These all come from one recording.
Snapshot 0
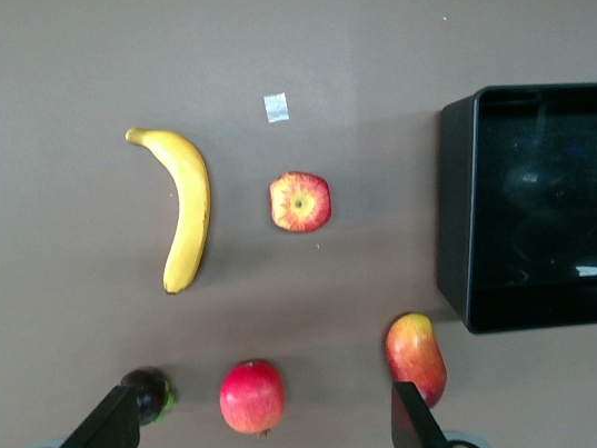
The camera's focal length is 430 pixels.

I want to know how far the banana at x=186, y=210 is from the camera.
46.5 centimeters

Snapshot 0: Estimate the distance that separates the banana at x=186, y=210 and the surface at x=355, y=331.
25.2 centimeters

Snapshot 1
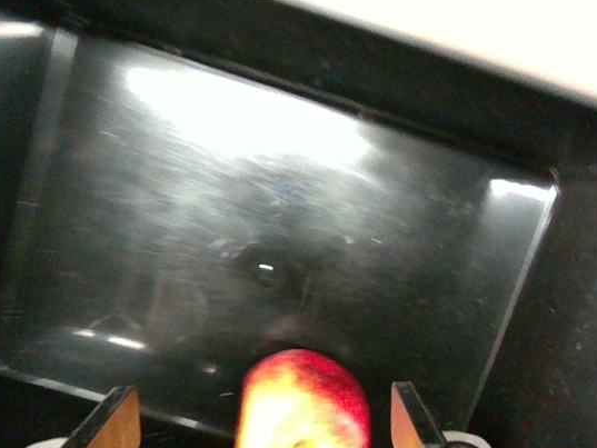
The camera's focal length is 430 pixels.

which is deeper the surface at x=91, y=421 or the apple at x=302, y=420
the apple at x=302, y=420

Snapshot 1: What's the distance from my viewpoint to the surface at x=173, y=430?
26.3 centimeters

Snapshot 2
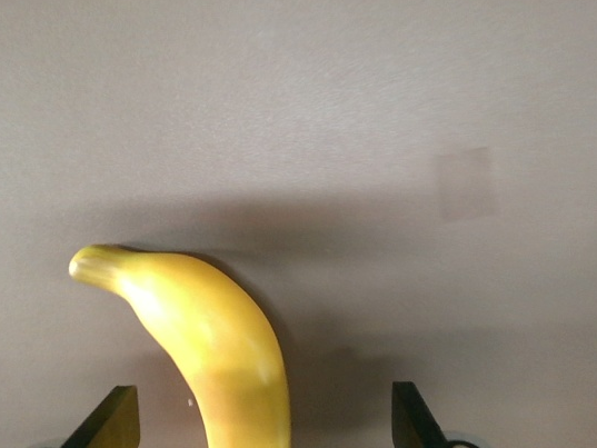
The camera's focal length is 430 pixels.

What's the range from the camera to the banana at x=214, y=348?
15.7 centimeters

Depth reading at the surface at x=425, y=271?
18.8 centimeters

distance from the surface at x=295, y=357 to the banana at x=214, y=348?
4.9 centimeters

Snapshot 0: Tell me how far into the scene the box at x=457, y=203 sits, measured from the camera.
44.7 centimeters

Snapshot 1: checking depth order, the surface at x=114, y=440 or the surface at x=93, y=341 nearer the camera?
the surface at x=114, y=440

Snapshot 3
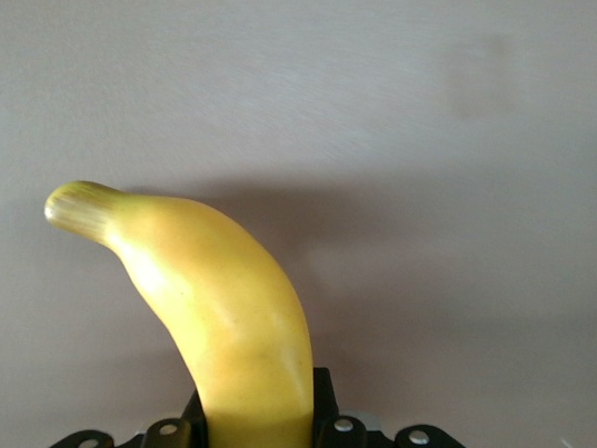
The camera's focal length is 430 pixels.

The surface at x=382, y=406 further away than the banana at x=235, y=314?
yes

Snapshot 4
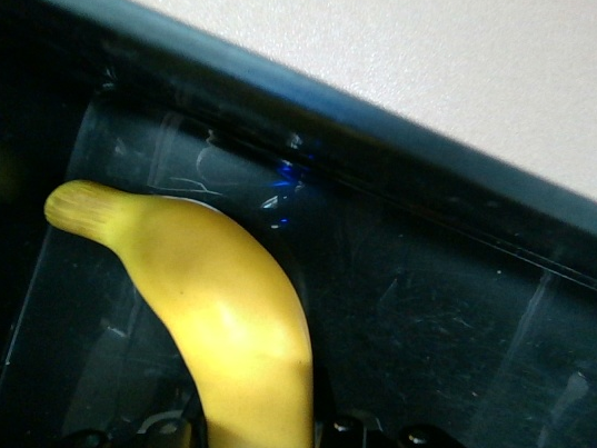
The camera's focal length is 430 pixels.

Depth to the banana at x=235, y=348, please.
11.6 centimeters

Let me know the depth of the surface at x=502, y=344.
15.7 centimeters

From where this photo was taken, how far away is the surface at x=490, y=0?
14.3 centimeters

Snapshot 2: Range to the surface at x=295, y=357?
19.3 centimeters

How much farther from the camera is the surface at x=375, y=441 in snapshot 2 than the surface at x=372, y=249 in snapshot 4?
4.4 centimeters

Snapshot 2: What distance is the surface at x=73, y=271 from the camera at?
17.6 centimeters

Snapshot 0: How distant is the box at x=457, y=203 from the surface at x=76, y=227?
42.7 centimeters

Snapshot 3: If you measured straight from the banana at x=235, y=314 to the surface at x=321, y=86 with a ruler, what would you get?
9.4 centimeters

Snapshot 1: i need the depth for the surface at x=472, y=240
26.1 centimeters

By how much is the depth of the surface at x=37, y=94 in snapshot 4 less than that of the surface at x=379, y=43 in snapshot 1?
3.7 centimeters

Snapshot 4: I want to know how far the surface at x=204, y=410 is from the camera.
12.4 centimeters

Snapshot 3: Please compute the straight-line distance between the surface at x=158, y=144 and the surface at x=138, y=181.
1.7 centimeters

